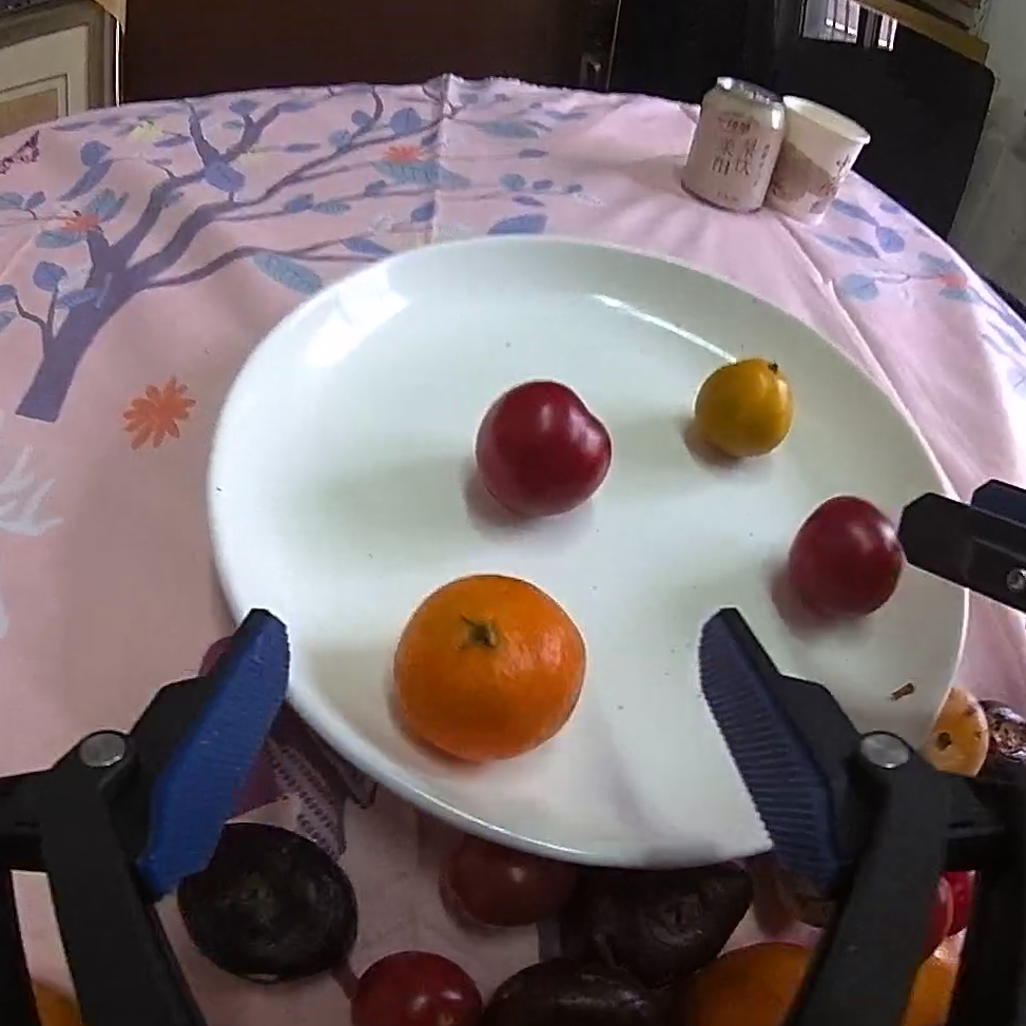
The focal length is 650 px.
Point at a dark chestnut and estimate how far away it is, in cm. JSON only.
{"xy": [270, 912], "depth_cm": 11.0}
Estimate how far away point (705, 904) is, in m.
0.121
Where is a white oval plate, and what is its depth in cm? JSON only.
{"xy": [341, 469], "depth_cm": 21.0}
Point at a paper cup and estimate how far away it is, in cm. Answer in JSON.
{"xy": [820, 141], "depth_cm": 38.8}
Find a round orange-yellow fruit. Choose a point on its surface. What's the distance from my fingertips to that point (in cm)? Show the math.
Where the fingertips would meet: pixel (491, 622), depth ≈ 13.1 cm
Round orange-yellow fruit: pixel (487, 655), depth ≈ 13.4 cm
Forward = object depth − fingertip depth = 13.4 − 13.1 = 0.3 cm
Right of the fingertips ≈ -0.1 cm
Down from the fingertips ≈ 0.8 cm
Total distance = √(forward² + right² + down²) = √(0.3² + (-0.1)² + 0.8²) = 0.9 cm
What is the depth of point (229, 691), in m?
0.087
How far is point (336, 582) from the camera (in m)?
0.178
